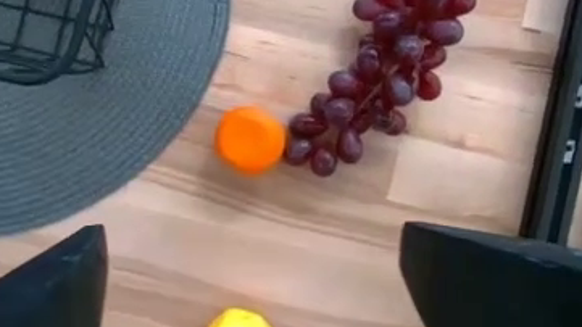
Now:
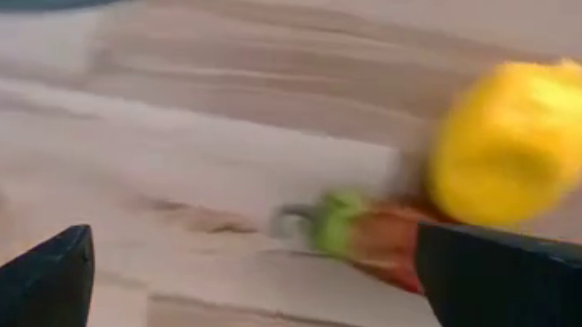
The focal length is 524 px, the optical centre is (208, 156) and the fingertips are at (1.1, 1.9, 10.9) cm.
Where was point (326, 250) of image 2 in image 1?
out of view
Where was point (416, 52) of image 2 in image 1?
[188, 292]
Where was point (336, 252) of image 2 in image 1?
out of view
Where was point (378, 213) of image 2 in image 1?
out of view
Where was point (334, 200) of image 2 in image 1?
out of view
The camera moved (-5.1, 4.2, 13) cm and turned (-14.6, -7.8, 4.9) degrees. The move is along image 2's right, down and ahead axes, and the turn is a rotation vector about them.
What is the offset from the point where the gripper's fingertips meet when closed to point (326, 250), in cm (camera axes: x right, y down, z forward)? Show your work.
Same point in image 1: out of view, so can't triangulate
Depth by eye ≈ 21.5 cm
Right of the camera = (x − centre x) × depth / focal length = (326 − 208) × 21.5 / 524 = 4.8 cm
Down from the camera = (y − centre y) × depth / focal length = (250 − 156) × 21.5 / 524 = 3.9 cm
From the fingertips = (right, down, depth) − fingertips = (4.8, 3.9, 21.5) − (1.1, 1.9, 10.9) = (3.7, 2.0, 10.6) cm
Would the fingertips close on that exact spot? no
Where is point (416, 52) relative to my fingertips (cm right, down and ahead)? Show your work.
Same point in image 1: (188, 292)
Lens distortion: small
Without the rotation = (188, 292) rotated by (14.6, 7.8, -4.9) degrees = (265, 154)
Shift in x = 265 − 416 = -151 px
Pixels from centre = 265 − 208 = 57 px
Depth = (focal length × move right − pixels from centre × move ahead) / shift = (524 × (-5.1) − 57 × 13) / (-151) = (-2672.4 − 741) / (-151) = -3413.4 / (-151) = 22.6 cm
Right of the camera = (x − centre x) × depth / focal length = (416 − 208) × 22.6 / 524 = 9.0 cm
Down from the camera = (y − centre y) × depth / focal length = (52 − 156) × 22.6 / 524 = -4.5 cm
From the fingertips = (right, down, depth) − fingertips = (9.0, -4.5, 22.6) − (1.1, 1.9, 10.9) = (7.9, -6.4, 11.7) cm
Would the fingertips close on that exact spot? no
